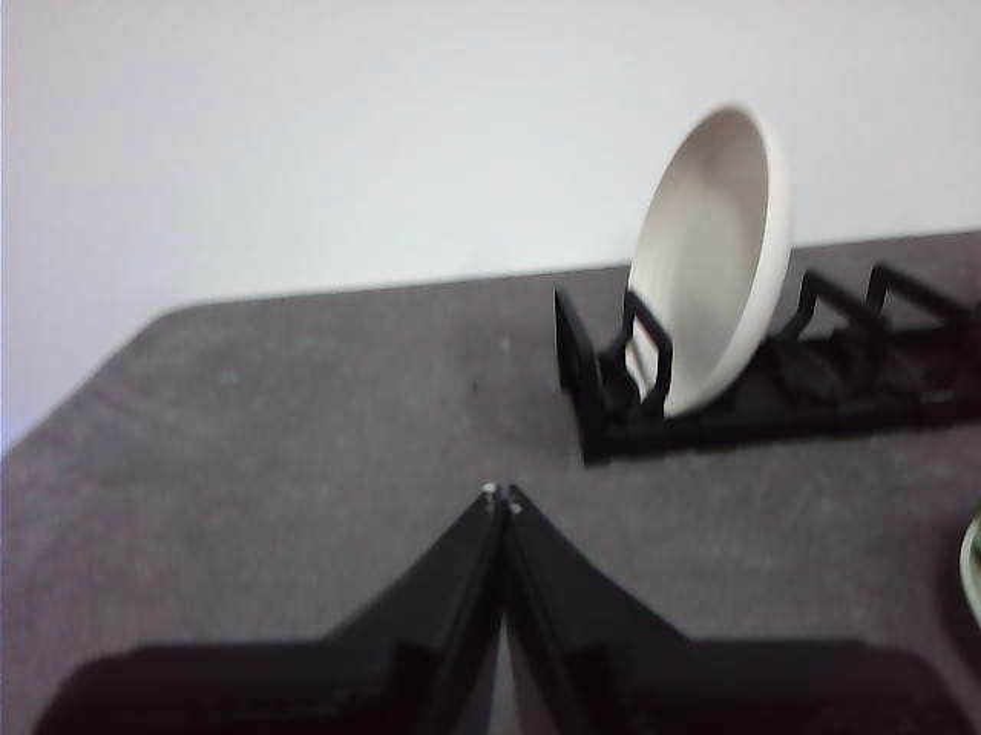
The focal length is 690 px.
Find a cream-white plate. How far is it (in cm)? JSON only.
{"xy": [708, 254], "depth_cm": 46.5}
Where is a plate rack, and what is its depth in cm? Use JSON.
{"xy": [768, 382], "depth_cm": 50.1}
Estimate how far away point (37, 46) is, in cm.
66.5
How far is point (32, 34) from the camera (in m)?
0.661
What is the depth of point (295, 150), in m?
0.720
